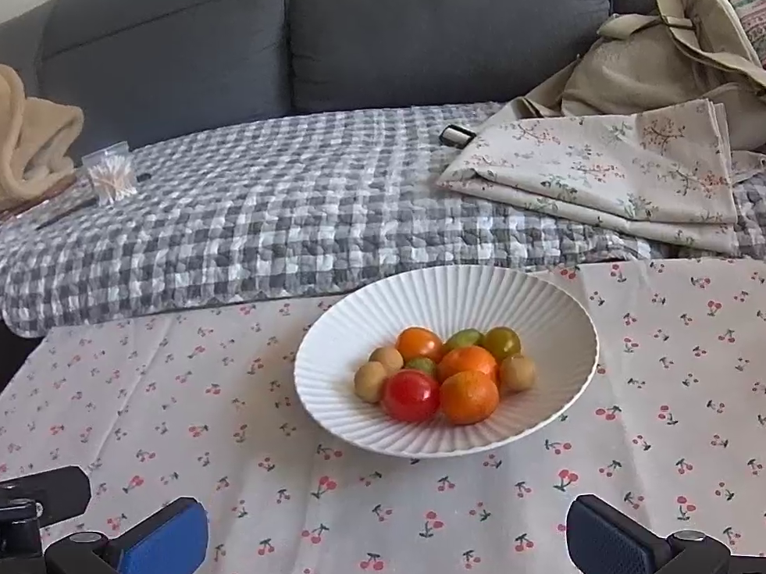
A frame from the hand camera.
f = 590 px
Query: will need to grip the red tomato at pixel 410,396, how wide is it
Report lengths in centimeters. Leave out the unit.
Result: 4
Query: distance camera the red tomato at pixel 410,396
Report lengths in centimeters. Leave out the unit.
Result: 38
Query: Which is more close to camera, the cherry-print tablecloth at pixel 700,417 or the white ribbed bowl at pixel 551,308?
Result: cherry-print tablecloth
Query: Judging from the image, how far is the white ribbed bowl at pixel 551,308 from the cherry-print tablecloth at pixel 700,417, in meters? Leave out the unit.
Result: 0.14
